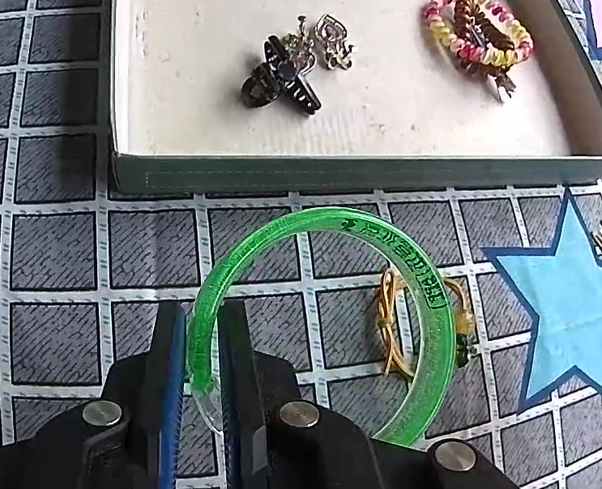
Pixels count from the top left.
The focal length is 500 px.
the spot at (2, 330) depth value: 17.5 cm
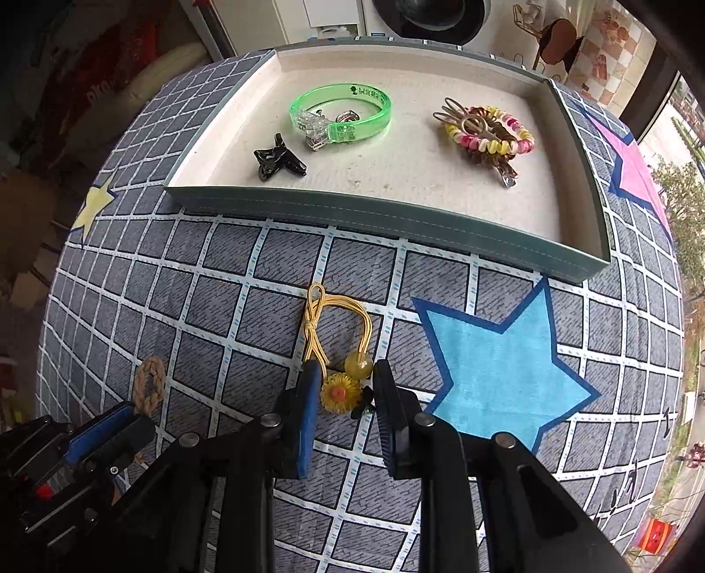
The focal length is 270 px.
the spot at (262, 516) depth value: 4.4 cm
